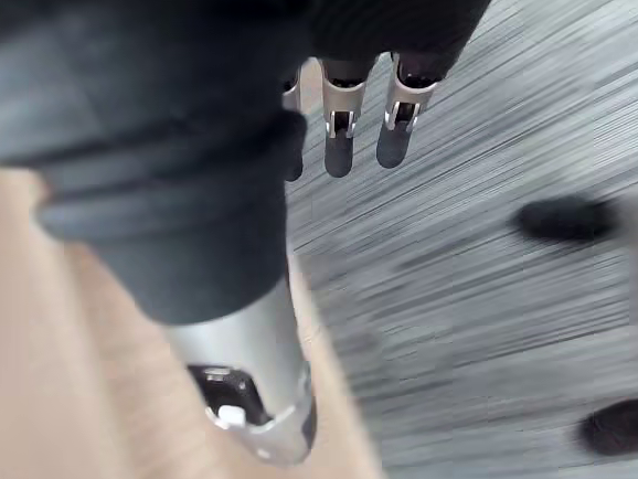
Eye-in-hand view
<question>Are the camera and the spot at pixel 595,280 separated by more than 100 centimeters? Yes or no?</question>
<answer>no</answer>
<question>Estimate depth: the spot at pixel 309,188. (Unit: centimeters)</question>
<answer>Approximately 70.0 centimeters.</answer>
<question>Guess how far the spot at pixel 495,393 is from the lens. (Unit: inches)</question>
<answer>About 21.8 inches.</answer>
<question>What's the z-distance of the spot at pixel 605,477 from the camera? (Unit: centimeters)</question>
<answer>Looks like 48.7 centimeters.</answer>
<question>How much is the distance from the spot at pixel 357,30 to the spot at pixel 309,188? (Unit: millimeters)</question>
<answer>631 millimeters</answer>
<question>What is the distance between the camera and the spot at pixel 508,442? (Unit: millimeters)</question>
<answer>Roughly 542 millimeters from the viewpoint.</answer>
